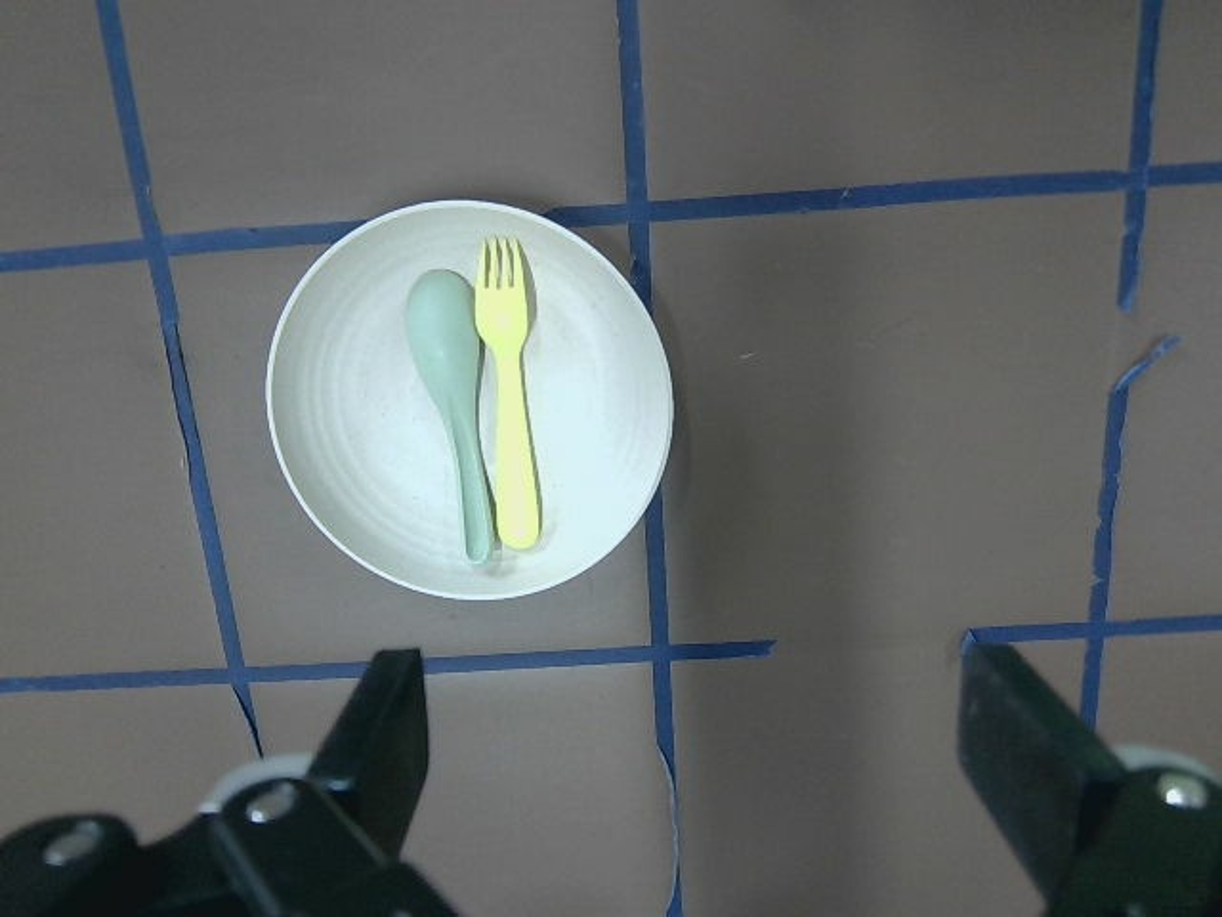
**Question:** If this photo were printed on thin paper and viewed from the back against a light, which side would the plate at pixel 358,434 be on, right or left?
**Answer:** Right.

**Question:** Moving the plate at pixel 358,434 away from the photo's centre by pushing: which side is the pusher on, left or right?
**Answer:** Right.

